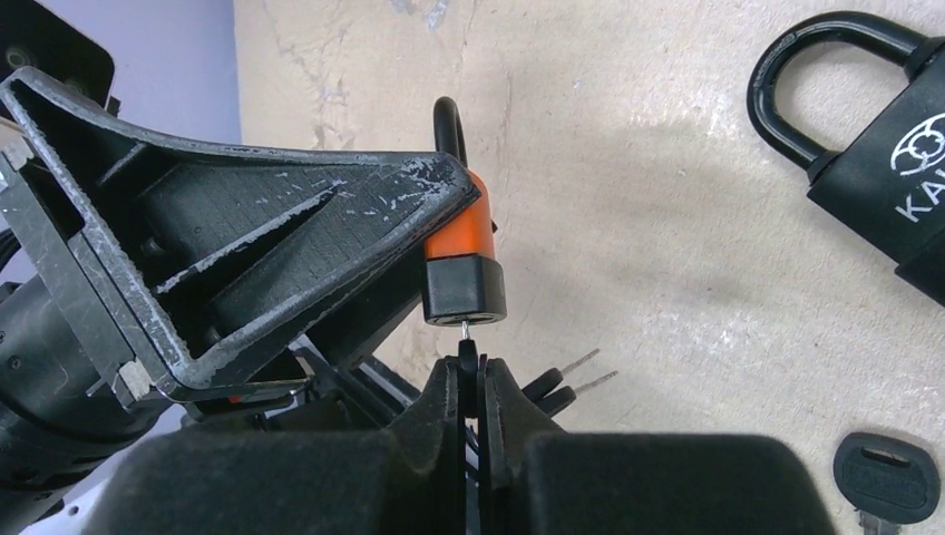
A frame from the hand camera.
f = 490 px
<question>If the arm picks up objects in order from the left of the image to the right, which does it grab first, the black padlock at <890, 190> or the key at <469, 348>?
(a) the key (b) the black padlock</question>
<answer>a</answer>
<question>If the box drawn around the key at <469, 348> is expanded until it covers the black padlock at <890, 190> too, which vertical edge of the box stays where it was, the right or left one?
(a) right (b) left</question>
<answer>b</answer>
